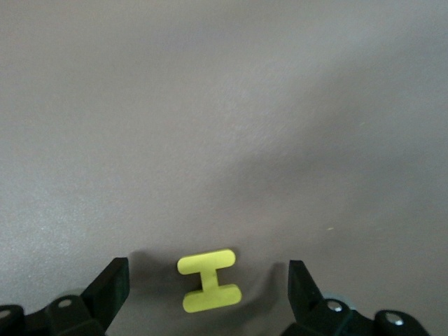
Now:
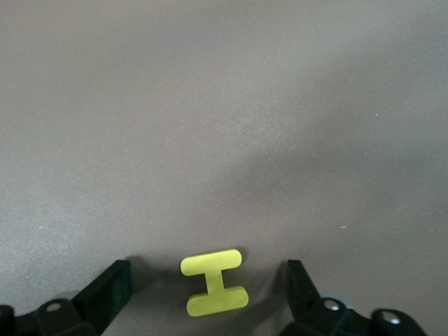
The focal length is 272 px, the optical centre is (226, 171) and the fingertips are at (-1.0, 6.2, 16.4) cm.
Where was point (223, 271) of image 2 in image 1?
[217, 270]
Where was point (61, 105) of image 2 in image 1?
[63, 110]
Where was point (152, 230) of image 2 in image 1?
[150, 231]
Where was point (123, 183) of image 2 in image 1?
[123, 186]
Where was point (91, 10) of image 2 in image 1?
[92, 19]
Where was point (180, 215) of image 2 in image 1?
[177, 217]
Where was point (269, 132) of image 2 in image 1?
[261, 139]
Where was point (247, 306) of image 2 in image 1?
[240, 302]
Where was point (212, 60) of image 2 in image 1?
[209, 69]
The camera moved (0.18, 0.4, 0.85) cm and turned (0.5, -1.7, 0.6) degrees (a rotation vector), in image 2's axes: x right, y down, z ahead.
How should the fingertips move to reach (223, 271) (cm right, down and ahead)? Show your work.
Same point in image 1: (217, 270)
Lens distortion: small
With the camera's turn undone = (217, 270) rotated by (-0.5, 1.7, -0.6) degrees = (226, 273)
Disparity in x = 226 - 223 = 3 px, too small to triangulate
Depth ≈ 14.6 cm
Right of the camera = (x - centre x) · depth / focal length = (223 - 226) · 14.6 / 272 = -0.2 cm
Down from the camera = (y - centre y) · depth / focal length = (271 - 171) · 14.6 / 272 = 5.4 cm
Offset = (right, down, depth) - fingertips = (-0.2, 5.4, 14.6) - (-1.0, 6.2, 16.4) = (0.8, -0.8, -1.8) cm
Is that point where the fingertips would close? yes
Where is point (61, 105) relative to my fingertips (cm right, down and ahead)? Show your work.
Same point in image 1: (63, 110)
Lens distortion: small
With the camera's turn undone = (63, 110) rotated by (-0.5, 1.7, -0.6) degrees = (73, 115)
Disparity in x = 73 - 61 = 12 px
Pixels from centre = 73 - 226 = -153 px
Depth = (focal length · move right - pixels from centre · move ahead) / disparity = (272 · 0.18 - (-153) · 0.85) / 12 = (48.96 - (-130.05)) / 12 = 179.01 / 12 = 14.9 cm
Right of the camera = (x - centre x) · depth / focal length = (61 - 226) · 14.9 / 272 = -9.0 cm
Down from the camera = (y - centre y) · depth / focal length = (105 - 171) · 14.9 / 272 = -3.6 cm
Offset = (right, down, depth) - fingertips = (-9.0, -3.6, 14.9) - (-1.0, 6.2, 16.4) = (-8.0, -9.8, -1.5) cm
Is that point where the fingertips would close? no
